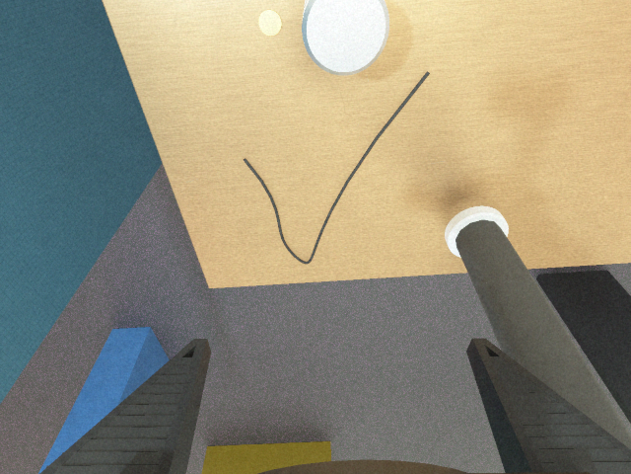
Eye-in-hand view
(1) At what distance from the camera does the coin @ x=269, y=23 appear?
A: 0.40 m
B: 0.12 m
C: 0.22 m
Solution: A
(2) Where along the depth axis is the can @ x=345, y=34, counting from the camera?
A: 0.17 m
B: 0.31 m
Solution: B
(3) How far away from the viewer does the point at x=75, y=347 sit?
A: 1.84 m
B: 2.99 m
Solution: A
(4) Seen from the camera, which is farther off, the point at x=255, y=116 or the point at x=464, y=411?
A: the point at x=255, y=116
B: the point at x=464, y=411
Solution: B
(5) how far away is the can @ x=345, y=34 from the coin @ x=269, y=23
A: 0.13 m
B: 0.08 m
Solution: A
